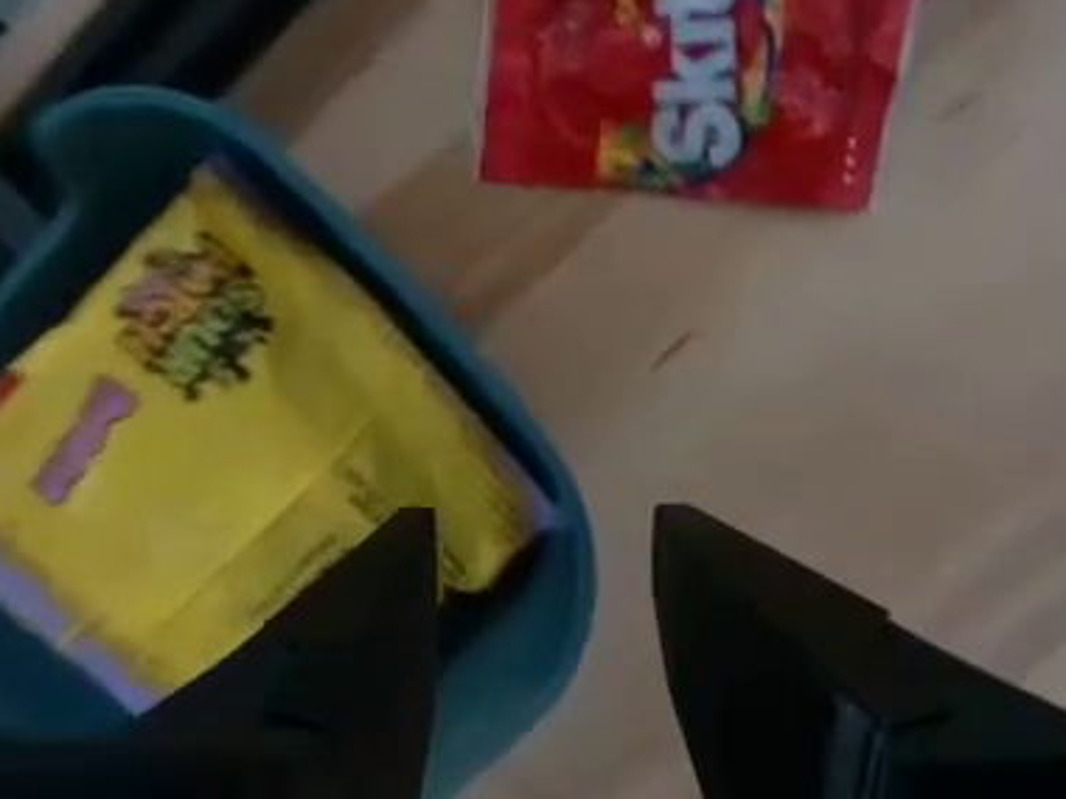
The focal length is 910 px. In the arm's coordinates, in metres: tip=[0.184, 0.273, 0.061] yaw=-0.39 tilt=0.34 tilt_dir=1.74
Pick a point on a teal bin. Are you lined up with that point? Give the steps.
Teal bin: pixel (511, 651)
Spot straight below the gripper: (554, 499)
Error right in the picture ≈ -0.005 m
Error up in the picture ≈ -0.020 m
Picture right, in the arm's axes = (cos(yaw), sin(yaw)) = (cos(-0.39), sin(-0.39)) = (0.925, -0.380)
Picture up, in the arm's axes = (-sin(yaw), cos(yaw)) = (0.380, 0.925)
Move = error right × picture right + error up × picture up = -0.005 × (0.925, -0.380) + (-0.020) × (0.380, 0.925) = (-0.012, -0.017) m
Goal = tip + move = (0.184, 0.273) + (-0.012, -0.017) = (0.172, 0.256) m
Length of the move = √((-0.012)² + (-0.017)²) = 0.021 m
Lined up (within 0.02 m)? 0.021 ≥ 0.02, so no
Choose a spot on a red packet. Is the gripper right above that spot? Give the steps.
Red packet: pixel (739, 21)
Spot straight below the gripper: (554, 499)
Error right in the picture ≈ 0.029 m
Error up in the picture ≈ 0.077 m
Picture right, in the arm's axes = (cos(yaw), sin(yaw)) = (cos(-0.39), sin(-0.39)) = (0.925, -0.380)
Picture up, in the arm's axes = (-sin(yaw), cos(yaw)) = (0.380, 0.925)
Move = error right × picture right + error up × picture up = 0.029 × (0.925, -0.380) + 0.077 × (0.380, 0.925) = (0.056, 0.060) m
Goal = tip + move = (0.184, 0.273) + (0.056, 0.060) = (0.240, 0.333) m
Length of the move = √(0.056² + 0.060²) = 0.082 m
Lined up (within 0.02 m)? 0.082 ≥ 0.02, so no
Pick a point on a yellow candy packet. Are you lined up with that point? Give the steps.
Yellow candy packet: pixel (206, 427)
Spot straight below the gripper: (554, 499)
Error right in the picture ≈ -0.052 m
Error up in the picture ≈ 0.012 m
Picture right, in the arm's axes = (cos(yaw), sin(yaw)) = (cos(-0.39), sin(-0.39)) = (0.925, -0.380)
Picture up, in the arm's axes = (-sin(yaw), cos(yaw)) = (0.380, 0.925)
Move = error right × picture right + error up × picture up = -0.052 × (0.925, -0.380) + 0.012 × (0.380, 0.925) = (-0.044, 0.031) m
Goal = tip + move = (0.184, 0.273) + (-0.044, 0.031) = (0.140, 0.304) m
Length of the move = √((-0.044)² + 0.031²) = 0.054 m
Lined up (within 0.02 m)? 0.054 ≥ 0.02, so no
